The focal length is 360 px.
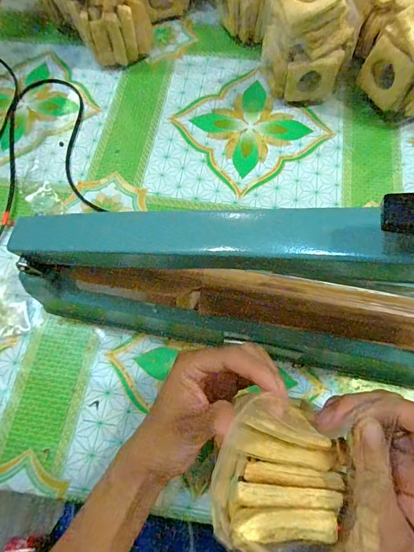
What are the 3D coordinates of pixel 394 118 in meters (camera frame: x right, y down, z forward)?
(0.229, -0.193, 0.424)

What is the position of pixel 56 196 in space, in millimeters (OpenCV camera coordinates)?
(-172, -92, 415)

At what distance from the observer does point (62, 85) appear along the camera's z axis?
18.74 inches

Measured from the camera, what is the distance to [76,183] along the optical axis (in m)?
0.421

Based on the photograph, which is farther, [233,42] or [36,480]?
[233,42]

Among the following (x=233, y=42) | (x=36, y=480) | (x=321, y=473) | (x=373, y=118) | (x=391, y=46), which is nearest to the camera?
(x=321, y=473)

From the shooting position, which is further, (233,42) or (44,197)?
(233,42)

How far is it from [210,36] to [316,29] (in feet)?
0.622

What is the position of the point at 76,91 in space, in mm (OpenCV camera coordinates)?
(-174, -247, 469)

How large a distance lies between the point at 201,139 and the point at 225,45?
16.2 cm

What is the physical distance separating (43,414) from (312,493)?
9.54 inches

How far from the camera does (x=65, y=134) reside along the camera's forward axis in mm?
445

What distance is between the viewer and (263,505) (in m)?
0.237

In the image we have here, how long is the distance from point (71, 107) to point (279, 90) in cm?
26.6

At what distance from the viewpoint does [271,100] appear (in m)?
0.445

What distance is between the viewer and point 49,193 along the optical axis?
41.8 cm

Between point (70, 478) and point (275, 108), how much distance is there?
44.7 centimetres

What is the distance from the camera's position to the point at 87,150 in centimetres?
43.6

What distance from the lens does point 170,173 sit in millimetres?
422

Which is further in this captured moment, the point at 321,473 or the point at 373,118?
the point at 373,118

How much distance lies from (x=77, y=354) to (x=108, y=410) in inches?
2.37

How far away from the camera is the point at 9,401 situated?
1.157ft

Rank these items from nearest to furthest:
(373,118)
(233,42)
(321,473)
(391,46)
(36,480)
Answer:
(321,473), (36,480), (391,46), (373,118), (233,42)
